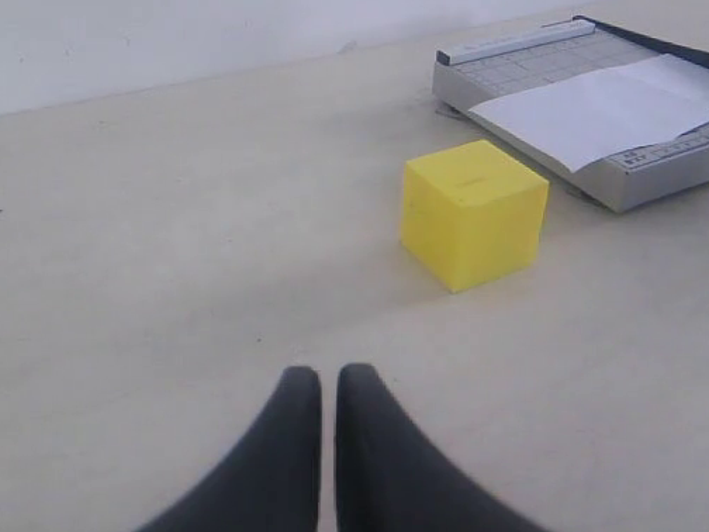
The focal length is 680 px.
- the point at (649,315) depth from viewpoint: 39.3 cm
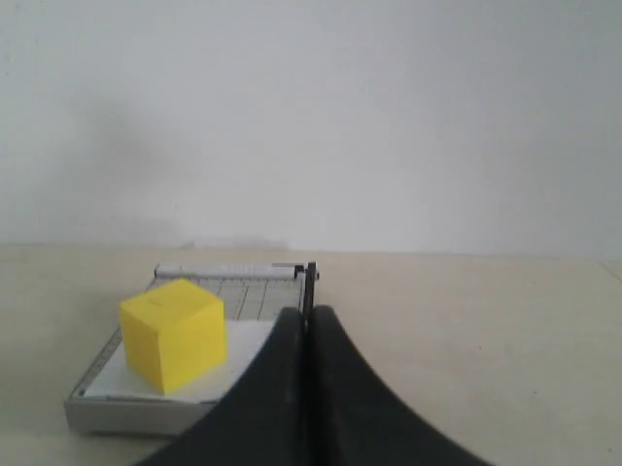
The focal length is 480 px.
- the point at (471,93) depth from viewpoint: 60.7 cm
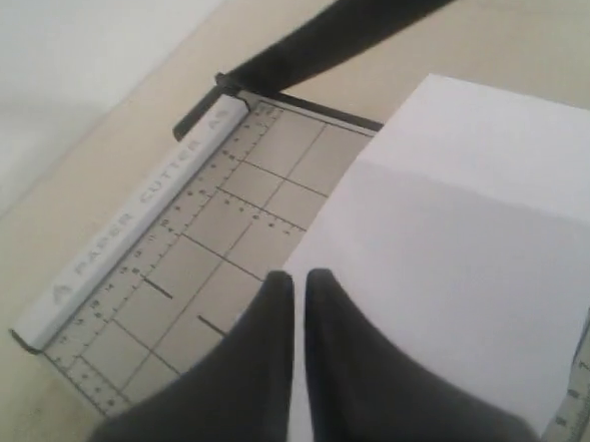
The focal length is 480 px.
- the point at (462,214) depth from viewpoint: 20.2 cm
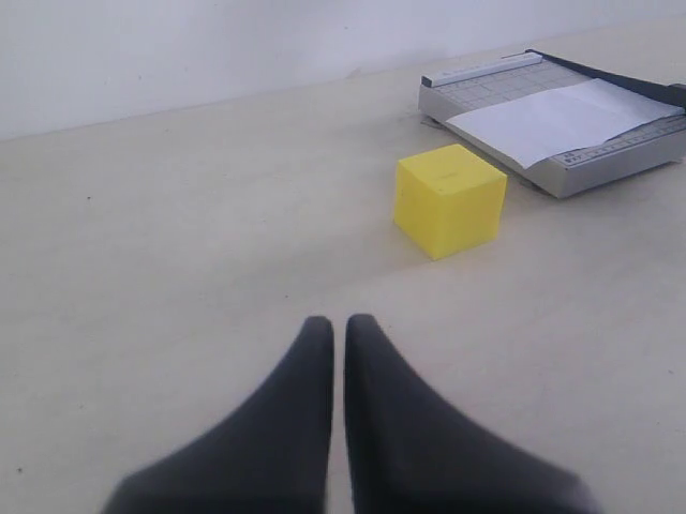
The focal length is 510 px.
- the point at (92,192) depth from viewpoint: 48.5 cm
